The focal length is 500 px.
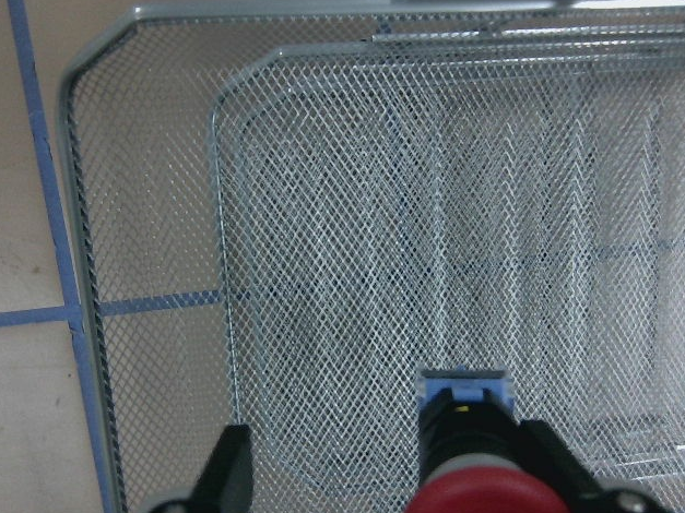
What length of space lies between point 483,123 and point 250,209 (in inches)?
6.63

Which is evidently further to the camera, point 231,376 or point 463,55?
point 231,376

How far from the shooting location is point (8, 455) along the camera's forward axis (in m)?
0.369

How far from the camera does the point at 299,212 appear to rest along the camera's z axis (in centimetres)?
34.8

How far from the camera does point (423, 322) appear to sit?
0.365 meters

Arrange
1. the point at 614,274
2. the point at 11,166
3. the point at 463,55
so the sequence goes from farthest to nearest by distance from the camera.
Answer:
the point at 614,274, the point at 11,166, the point at 463,55

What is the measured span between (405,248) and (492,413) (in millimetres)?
205

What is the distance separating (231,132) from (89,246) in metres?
0.160

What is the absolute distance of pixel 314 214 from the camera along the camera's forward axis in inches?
13.71

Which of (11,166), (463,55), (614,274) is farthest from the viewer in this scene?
(614,274)

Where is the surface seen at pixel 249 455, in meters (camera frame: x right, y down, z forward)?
(-0.026, 0.056, 0.143)

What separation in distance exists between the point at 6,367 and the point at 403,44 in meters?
0.343

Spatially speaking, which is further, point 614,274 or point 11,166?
point 614,274

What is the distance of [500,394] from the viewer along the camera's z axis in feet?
0.597

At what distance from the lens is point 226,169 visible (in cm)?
34.2

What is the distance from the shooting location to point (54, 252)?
0.348m

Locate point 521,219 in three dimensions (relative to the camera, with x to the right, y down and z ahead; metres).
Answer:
(0.128, -0.026, 0.359)

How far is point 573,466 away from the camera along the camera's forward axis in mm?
117

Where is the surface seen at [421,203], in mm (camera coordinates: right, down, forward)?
(55, -37, 351)

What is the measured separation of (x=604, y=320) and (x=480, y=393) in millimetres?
246

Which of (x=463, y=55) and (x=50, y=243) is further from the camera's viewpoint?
(x=50, y=243)

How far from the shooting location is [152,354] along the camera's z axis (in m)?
0.365

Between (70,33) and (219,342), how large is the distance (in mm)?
228
